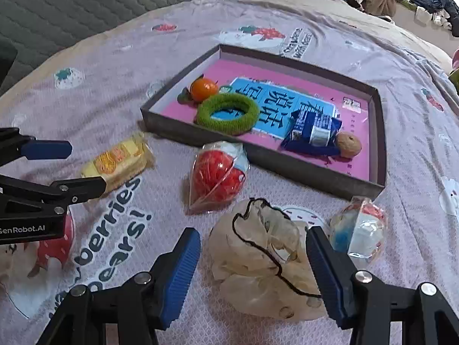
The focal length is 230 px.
Q1. Rotate the picture so its left edge becomes the top. Is the red wrapped egg at x=217, y=176 now below or above the blue-white wrapped egg at x=359, y=231?
A1. Above.

Q2. If the blue-white wrapped egg at x=359, y=231 were shoved to the right across the picture, would it head toward the edge or the middle?
A2. The edge.

Q3. Scrolling through this picture from its lower end, which of the cream scrunchie or the yellow cake packet at x=119, y=163 do you come across first?
A3. The cream scrunchie.

Q4. If you trim the photo inward from its left edge, which gets cut off first, the yellow cake packet at x=119, y=163 or the cream scrunchie?
A4. The yellow cake packet.

Q5. If a robot asked for the leftmost of the yellow cake packet at x=119, y=163 and the cream scrunchie picked the yellow cake packet at x=119, y=163, did it make a mistake?
A5. No.

